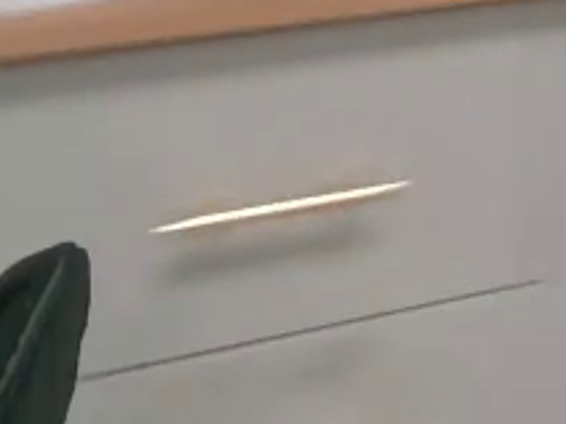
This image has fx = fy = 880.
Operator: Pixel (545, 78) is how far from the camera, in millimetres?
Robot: Its depth is about 618 millimetres.
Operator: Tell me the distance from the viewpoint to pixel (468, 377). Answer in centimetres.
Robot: Close to 70.7 centimetres.
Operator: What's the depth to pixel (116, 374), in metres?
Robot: About 0.620 metres from the camera.
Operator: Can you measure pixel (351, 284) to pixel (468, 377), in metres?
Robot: I get 0.147 metres.
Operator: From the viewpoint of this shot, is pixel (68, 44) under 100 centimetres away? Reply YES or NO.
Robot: YES
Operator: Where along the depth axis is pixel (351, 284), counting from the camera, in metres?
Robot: Somewhere near 0.643 metres.
